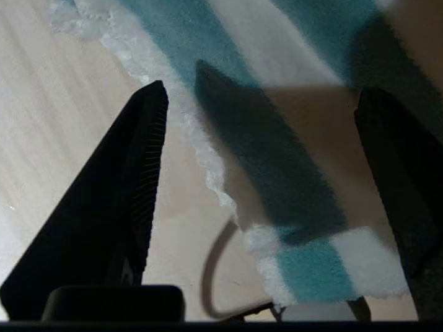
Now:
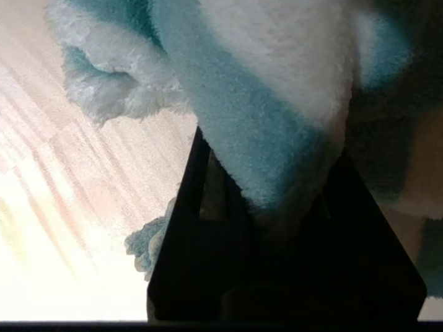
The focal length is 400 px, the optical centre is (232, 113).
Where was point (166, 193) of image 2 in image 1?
[29, 145]
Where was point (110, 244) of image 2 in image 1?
out of view
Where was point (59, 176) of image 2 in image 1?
out of view
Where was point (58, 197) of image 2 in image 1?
out of view
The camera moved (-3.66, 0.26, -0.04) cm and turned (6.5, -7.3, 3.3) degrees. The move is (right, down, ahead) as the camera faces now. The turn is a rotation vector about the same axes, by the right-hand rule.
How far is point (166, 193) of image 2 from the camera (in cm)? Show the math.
Same point in image 1: (29, 145)
Lens distortion: small
Without the rotation = (29, 145) rotated by (-6.5, 7.3, -3.3) degrees = (90, 198)
Shift in x = 90 - 166 = -76 px
Pixels from centre = 90 - 232 = -142 px
Depth = (focal length × move right - pixels from centre × move ahead) / shift = (400 × (-3.66) - (-142) × (-0.04)) / (-76) = (-1464 - 5.68) / (-76) = -1469.68 / (-76) = 19.3 cm
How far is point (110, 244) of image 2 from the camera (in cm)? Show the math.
Same point in image 1: out of view, so can't triangulate
Depth ≈ 20.1 cm
